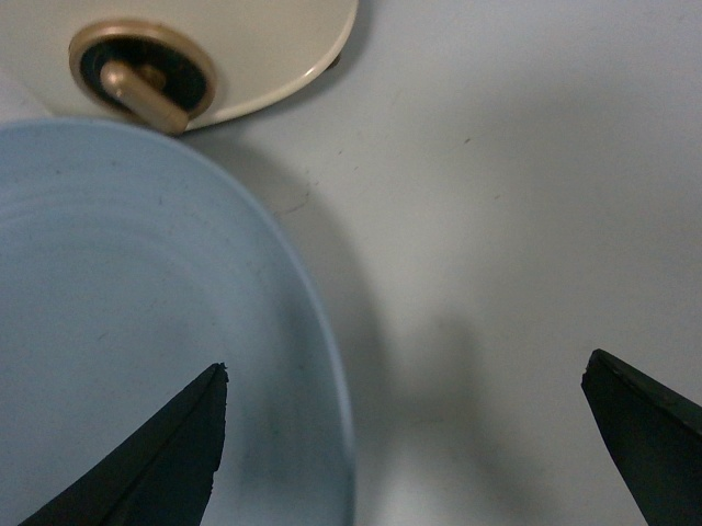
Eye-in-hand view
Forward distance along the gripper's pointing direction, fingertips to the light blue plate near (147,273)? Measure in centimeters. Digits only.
5.3
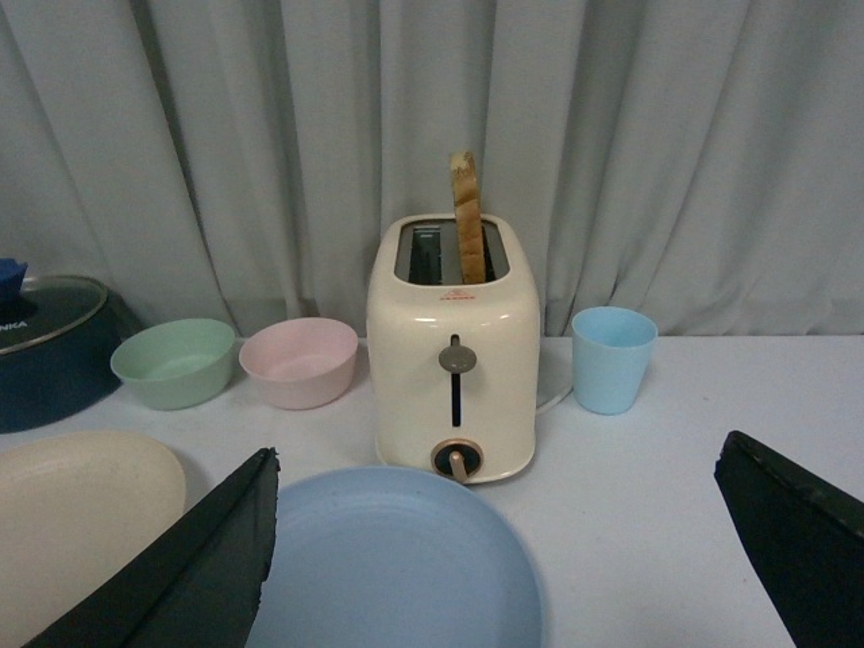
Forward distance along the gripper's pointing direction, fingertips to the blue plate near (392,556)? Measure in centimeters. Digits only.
16.8
